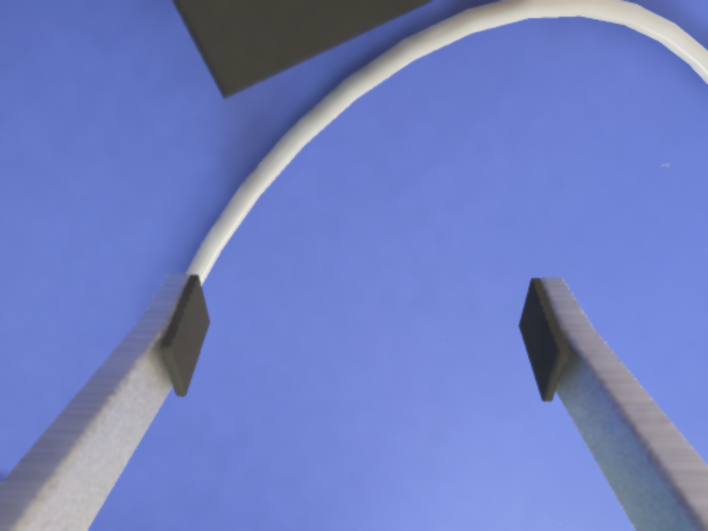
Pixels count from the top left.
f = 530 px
For the surface at (x=144, y=75) versus the surface at (x=362, y=429), the deeper object is the surface at (x=362, y=429).
Of the surface at (x=179, y=263) and the surface at (x=263, y=47), the one in front from the camera's view is the surface at (x=263, y=47).
In camera coordinates, the surface at (x=588, y=116) has a depth of 17.4 centimetres.
For the surface at (x=533, y=22) versus the surface at (x=452, y=194), closer to the camera is the surface at (x=533, y=22).
